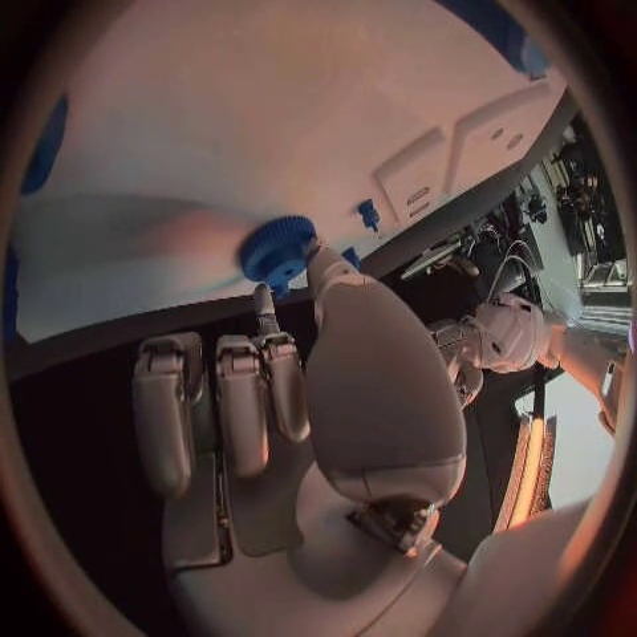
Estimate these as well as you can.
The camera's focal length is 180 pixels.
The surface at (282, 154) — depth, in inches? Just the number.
2.5
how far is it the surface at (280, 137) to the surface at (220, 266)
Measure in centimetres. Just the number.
8.9
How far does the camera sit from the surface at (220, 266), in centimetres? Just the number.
12.0
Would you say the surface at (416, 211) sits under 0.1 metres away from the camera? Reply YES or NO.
NO
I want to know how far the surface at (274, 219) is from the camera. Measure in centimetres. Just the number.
10.5
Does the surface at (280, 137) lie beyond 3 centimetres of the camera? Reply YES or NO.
YES
